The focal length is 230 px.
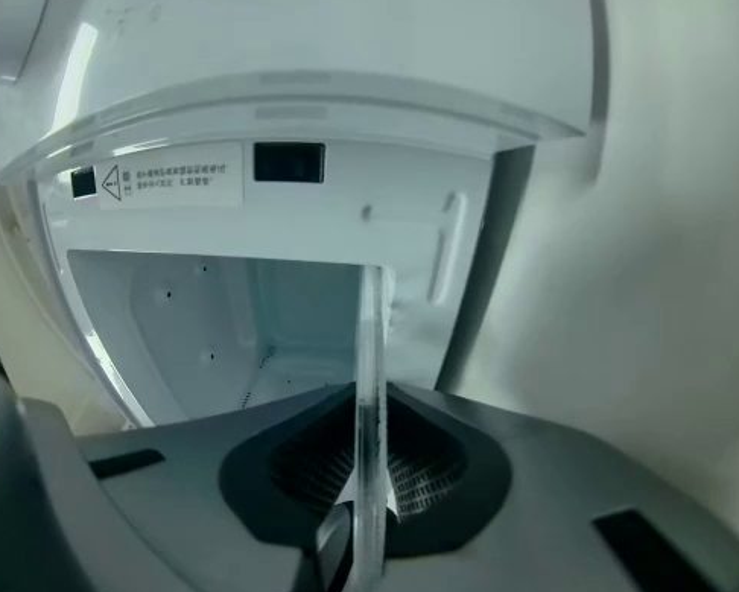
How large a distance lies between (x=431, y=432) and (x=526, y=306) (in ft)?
0.193

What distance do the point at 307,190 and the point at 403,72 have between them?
0.045 m

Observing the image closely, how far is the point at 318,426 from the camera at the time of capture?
7.8 cm

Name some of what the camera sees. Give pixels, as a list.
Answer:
- thin glass strip (371,396)

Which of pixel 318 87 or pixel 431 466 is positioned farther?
pixel 431 466

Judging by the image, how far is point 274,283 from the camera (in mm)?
358

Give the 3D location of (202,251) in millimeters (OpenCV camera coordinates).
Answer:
(-61, -15, 72)

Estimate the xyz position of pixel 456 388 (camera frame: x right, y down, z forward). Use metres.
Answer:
(0.052, 0.056, 0.129)

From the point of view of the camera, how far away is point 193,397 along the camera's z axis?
0.211 m

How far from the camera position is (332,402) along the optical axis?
0.089 m

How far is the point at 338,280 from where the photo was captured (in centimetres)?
36.7

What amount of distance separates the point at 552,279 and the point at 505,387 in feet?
0.168

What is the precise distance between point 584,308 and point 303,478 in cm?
10.8

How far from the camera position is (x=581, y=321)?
2.17 inches

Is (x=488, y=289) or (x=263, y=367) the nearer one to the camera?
(x=488, y=289)

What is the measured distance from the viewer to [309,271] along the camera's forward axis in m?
0.355

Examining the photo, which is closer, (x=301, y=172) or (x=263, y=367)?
(x=301, y=172)

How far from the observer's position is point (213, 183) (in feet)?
0.200
